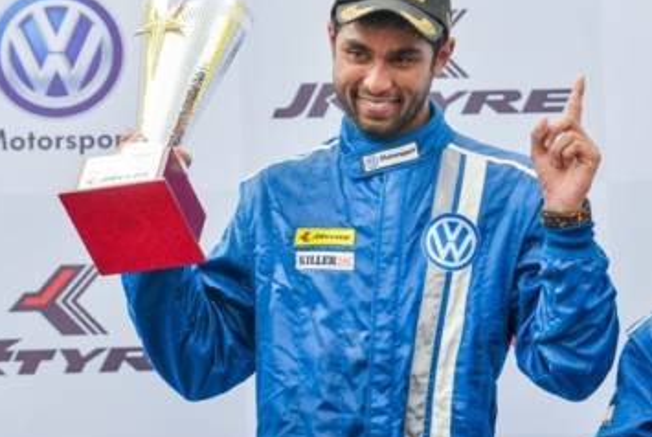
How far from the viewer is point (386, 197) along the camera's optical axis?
248 inches

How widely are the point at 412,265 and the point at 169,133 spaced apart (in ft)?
1.75

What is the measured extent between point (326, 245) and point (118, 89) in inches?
63.1

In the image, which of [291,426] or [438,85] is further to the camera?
[438,85]

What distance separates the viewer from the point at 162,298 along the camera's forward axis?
6.16 metres

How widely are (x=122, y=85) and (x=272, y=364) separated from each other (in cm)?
167

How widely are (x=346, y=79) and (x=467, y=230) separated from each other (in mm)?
351

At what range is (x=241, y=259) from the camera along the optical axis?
21.2 ft

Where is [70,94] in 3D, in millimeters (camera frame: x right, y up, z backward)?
(-571, 277, -7754)

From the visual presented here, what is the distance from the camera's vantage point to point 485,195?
20.7 feet

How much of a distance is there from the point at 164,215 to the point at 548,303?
68 centimetres

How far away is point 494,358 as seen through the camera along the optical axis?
6.22 meters

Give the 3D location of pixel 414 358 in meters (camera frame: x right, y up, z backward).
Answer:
(0.16, -0.25, -6.11)

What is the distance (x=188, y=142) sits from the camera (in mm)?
7660

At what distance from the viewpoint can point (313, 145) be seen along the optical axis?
7.70 m

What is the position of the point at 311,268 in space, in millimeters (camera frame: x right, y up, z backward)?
(-26, -91, -6249)

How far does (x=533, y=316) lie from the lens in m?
6.05

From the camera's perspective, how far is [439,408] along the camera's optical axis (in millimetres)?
6092

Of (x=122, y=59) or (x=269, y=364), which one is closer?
(x=269, y=364)

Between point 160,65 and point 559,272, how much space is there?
0.83m

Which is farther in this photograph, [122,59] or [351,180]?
[122,59]
